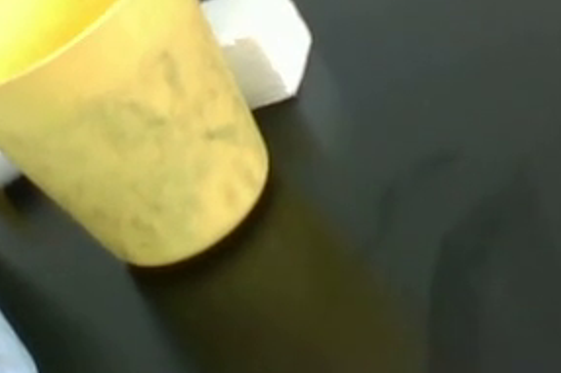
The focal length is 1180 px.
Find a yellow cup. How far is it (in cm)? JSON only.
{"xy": [81, 57], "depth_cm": 30.0}
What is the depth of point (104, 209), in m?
0.338
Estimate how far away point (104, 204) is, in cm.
33.7
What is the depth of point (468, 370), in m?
0.265
